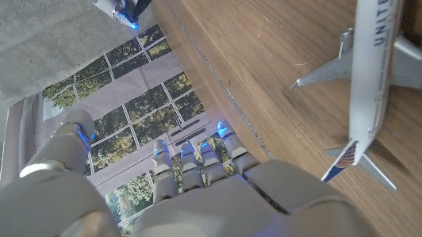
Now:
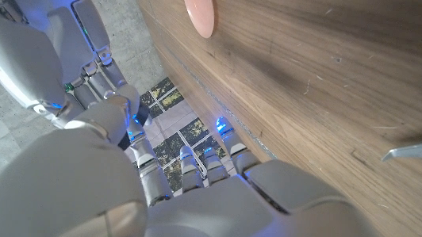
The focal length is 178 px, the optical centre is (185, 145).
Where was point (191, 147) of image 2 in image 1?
[173, 100]
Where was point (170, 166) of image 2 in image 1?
[151, 115]
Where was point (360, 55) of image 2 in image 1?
out of view
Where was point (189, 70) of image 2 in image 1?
[175, 16]
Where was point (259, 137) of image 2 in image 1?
[228, 86]
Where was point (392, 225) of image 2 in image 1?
[301, 151]
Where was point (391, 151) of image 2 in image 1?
[297, 81]
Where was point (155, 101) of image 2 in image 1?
[142, 49]
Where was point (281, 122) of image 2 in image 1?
[242, 68]
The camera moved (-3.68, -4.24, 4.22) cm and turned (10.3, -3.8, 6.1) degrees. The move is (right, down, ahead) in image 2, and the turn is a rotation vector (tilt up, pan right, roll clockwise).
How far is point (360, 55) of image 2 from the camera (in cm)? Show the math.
Match in image 1: out of view, so can't triangulate
Estimated depth ≈ 13.3 cm
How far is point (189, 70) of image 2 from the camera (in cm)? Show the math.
Match in image 1: (175, 16)
Lens distortion: small, but non-square pixels can throw off triangulation
Estimated depth ≈ 56.1 cm
